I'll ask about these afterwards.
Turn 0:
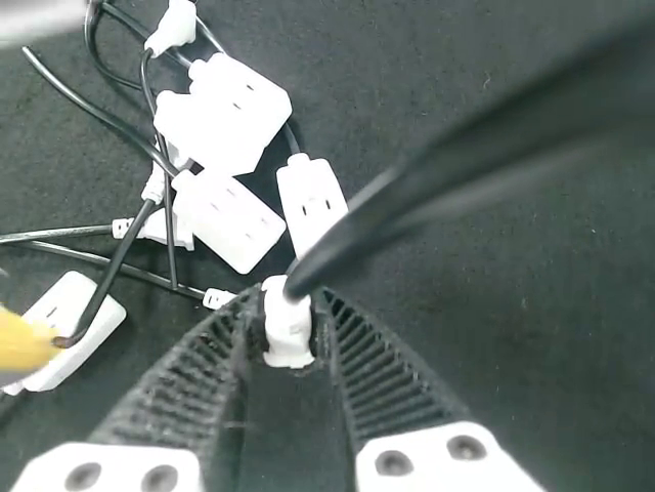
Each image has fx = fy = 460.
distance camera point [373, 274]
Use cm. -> 24 centimetres
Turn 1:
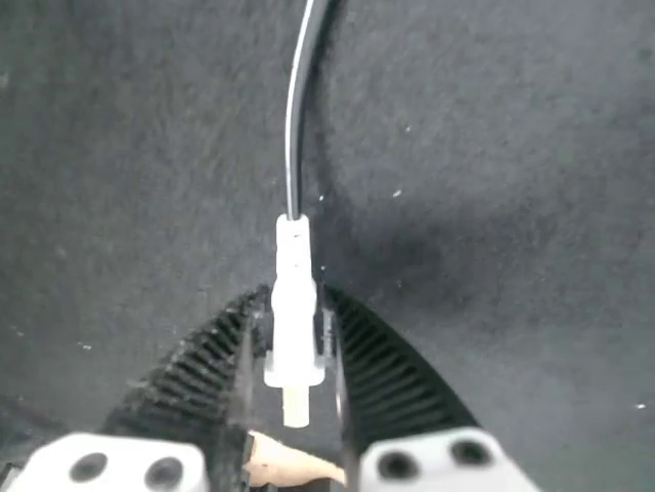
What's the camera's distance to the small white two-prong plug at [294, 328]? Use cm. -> 12 centimetres
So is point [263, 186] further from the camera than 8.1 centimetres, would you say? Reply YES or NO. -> YES
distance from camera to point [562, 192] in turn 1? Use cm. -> 11 centimetres
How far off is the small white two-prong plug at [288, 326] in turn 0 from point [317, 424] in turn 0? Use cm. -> 12 centimetres
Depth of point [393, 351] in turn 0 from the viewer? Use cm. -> 10 centimetres
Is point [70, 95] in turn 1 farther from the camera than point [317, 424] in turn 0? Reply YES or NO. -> NO
